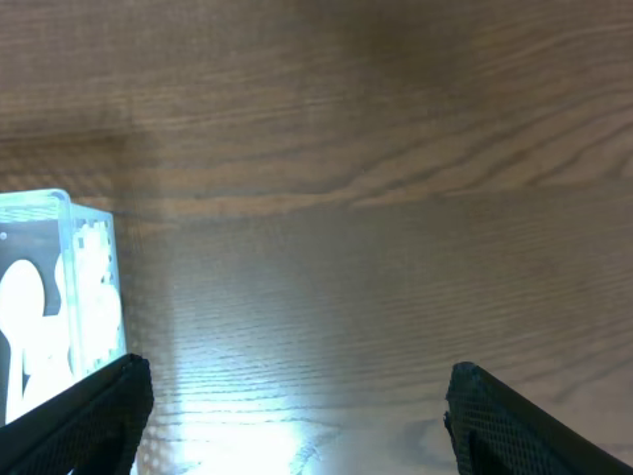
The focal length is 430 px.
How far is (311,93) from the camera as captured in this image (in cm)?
34.3

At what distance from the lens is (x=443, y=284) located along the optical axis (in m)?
0.35

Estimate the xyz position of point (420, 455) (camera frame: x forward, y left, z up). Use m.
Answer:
(0.354, -0.085, -0.179)

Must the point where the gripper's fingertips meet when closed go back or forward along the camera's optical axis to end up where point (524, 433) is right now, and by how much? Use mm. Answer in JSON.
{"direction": "back", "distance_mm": 28}

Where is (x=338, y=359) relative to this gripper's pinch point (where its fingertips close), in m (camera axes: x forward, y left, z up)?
(0.255, -0.022, -0.065)

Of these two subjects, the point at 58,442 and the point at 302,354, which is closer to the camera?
the point at 58,442

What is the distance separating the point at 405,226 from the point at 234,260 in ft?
0.46

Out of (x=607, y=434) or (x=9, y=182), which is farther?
(x=607, y=434)

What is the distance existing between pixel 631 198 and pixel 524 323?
0.439 ft

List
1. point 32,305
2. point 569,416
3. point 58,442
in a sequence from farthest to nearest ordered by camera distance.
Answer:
point 569,416 → point 32,305 → point 58,442

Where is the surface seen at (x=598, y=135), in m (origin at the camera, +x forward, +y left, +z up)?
(0.354, -0.228, 0.083)

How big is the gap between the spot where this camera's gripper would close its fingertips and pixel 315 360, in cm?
26.2

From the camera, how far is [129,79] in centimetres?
33.6

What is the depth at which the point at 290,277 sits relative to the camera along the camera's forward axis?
0.35 metres

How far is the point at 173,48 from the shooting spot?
0.34 metres

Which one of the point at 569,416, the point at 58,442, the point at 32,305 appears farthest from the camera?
the point at 569,416

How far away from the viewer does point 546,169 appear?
353 mm

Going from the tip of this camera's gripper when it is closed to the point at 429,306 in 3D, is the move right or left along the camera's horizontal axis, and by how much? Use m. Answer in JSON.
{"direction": "right", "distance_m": 0.096}

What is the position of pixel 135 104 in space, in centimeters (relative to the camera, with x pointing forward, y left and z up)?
(33.6, 14.6, 10.7)

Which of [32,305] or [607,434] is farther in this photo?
[607,434]

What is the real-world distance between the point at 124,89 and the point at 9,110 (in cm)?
9.5

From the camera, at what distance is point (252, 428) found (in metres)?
0.35

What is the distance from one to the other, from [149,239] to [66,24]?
0.19 meters

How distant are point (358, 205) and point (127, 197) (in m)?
0.19

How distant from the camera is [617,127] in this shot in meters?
0.35

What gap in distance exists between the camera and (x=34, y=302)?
1.088 ft

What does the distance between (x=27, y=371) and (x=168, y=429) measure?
0.400 feet
